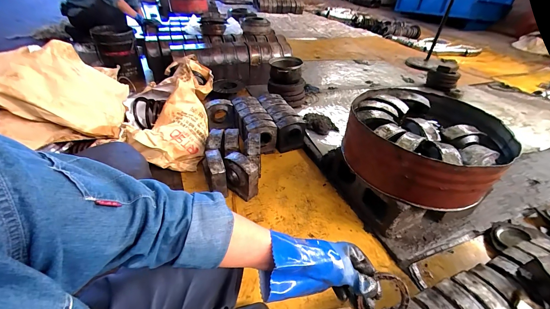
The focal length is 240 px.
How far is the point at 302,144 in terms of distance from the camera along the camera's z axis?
140.5 centimetres

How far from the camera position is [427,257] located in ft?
2.960

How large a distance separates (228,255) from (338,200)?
832 mm

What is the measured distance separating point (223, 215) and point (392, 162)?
643 millimetres

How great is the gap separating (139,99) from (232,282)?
142.4 centimetres

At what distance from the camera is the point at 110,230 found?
0.249m

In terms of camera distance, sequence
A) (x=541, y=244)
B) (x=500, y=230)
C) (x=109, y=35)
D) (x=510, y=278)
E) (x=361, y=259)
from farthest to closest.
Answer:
(x=109, y=35), (x=500, y=230), (x=541, y=244), (x=510, y=278), (x=361, y=259)

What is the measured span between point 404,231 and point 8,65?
1695 mm

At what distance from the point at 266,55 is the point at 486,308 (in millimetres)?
2374

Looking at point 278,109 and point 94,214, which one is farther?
point 278,109

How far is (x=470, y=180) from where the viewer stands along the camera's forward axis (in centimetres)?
72.7

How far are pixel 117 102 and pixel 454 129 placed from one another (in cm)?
150.2

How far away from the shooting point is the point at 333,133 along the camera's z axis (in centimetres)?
155.9

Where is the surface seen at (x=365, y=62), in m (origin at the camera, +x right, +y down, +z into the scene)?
(0.963, -0.981, 2.608)

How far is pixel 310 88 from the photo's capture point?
6.814ft

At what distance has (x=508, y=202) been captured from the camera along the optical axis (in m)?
1.101

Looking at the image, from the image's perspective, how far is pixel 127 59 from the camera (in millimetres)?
2309

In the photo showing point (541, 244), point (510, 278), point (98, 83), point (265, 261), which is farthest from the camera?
point (98, 83)

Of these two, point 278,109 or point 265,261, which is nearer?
point 265,261

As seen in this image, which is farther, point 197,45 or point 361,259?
point 197,45

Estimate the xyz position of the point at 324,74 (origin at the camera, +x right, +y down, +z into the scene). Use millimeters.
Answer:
(529, -863, 2623)

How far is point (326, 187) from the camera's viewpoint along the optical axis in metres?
1.178

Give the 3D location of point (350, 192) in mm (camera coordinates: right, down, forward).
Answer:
(332, 166, 1073)
